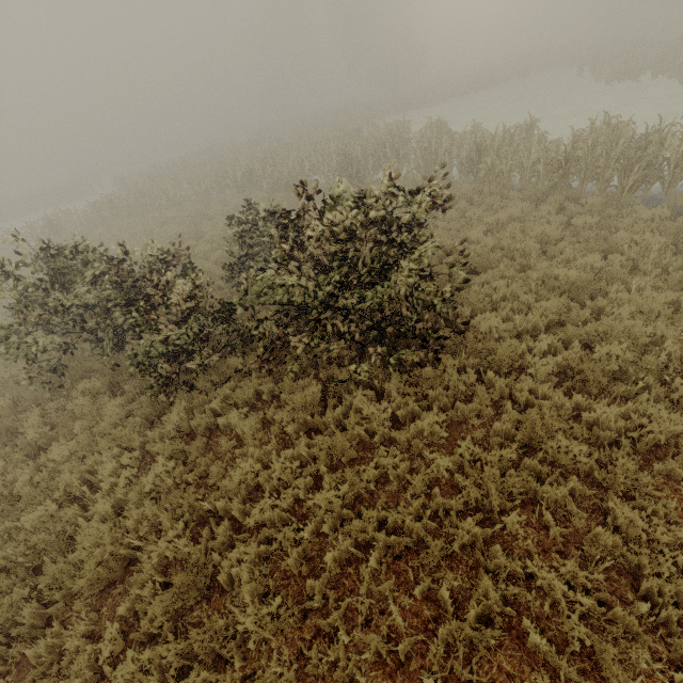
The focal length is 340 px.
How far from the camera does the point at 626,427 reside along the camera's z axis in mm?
4848

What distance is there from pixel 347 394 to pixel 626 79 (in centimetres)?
3491

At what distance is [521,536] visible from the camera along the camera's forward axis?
4.29 metres

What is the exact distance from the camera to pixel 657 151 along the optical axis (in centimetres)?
991

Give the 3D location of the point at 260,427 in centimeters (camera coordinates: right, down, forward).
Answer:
(-157, 168, 666)

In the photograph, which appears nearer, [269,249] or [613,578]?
[613,578]

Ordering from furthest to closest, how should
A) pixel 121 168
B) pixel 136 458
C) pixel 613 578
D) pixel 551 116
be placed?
pixel 121 168 > pixel 551 116 > pixel 136 458 > pixel 613 578

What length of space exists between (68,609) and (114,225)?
24318 millimetres

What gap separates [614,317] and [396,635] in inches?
251

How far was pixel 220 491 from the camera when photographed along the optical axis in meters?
5.28

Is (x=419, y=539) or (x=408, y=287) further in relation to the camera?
(x=408, y=287)

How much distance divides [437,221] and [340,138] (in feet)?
49.0

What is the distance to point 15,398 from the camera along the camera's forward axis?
8875 mm

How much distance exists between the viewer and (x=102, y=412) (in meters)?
7.45

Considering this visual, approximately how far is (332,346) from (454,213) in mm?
8683

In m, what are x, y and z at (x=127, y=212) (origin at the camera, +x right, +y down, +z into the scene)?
(-15.70, -9.44, 25.06)

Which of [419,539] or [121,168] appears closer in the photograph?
[419,539]

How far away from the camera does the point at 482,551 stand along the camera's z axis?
426 centimetres

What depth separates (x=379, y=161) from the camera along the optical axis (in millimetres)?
20047

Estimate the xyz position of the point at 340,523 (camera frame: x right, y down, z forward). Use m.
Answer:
(-0.01, 2.61, 4.90)

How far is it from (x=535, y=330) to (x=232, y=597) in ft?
22.7

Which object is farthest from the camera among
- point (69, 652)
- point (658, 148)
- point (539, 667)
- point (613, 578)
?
point (658, 148)
